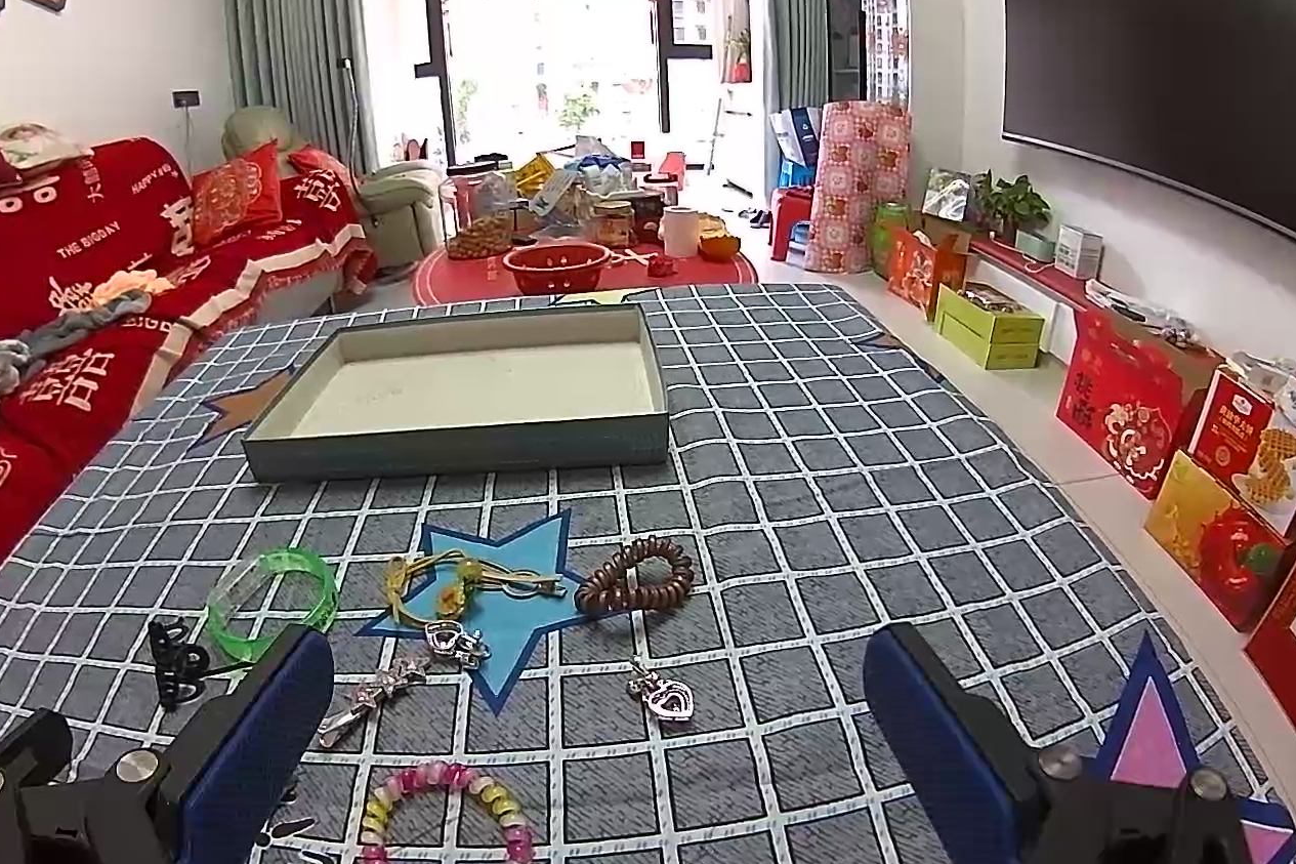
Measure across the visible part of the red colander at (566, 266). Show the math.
Real size: about 15.7 cm
Edge pixels: (510, 272), (607, 263)
Apparent size = sqrt((607 - 510)^2 + (272 - 263)^2) = 97 px
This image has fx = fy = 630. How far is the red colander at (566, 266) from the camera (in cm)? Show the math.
Distance from the camera = focal length * real size / apparent size = 630 * 15.7 / 97 = 102.0 cm
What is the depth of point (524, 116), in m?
4.31
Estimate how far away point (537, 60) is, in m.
4.08
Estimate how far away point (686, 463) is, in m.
0.40
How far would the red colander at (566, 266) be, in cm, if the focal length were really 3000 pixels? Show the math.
Distance from the camera = focal length * real size / apparent size = 3000 * 15.7 / 97 = 485.6 cm
